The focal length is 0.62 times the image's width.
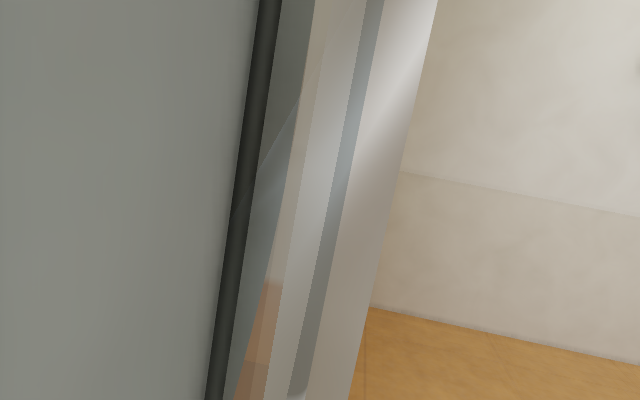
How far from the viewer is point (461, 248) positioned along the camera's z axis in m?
2.92

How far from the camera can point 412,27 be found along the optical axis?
0.787 ft

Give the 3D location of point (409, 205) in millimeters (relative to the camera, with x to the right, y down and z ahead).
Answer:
(636, 39, 2903)

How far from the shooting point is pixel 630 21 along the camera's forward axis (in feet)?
8.32

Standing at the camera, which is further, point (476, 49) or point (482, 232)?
point (482, 232)

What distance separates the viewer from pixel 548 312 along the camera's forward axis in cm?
294.2

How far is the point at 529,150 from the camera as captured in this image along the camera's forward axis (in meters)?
2.75

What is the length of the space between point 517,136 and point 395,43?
111.24 inches

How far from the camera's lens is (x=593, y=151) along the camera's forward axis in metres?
2.71

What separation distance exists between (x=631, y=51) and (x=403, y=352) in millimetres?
2369

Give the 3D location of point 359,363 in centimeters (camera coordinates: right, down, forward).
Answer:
(22.7, 94.0, 234.9)

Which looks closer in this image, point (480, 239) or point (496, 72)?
point (496, 72)

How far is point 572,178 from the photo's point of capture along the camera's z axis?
9.032ft

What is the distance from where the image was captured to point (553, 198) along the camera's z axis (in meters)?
2.79

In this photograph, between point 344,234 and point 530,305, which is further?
point 530,305

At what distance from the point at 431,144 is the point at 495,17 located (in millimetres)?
885

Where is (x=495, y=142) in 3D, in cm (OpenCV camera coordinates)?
(118.7, -38.9, 276.3)

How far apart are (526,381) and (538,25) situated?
2218 mm

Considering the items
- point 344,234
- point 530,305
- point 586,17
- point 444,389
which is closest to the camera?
point 344,234

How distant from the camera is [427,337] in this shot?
278.7 centimetres

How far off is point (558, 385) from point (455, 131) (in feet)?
5.62

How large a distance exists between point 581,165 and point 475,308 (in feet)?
4.01

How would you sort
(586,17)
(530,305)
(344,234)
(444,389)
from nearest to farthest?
(344,234) < (444,389) < (586,17) < (530,305)
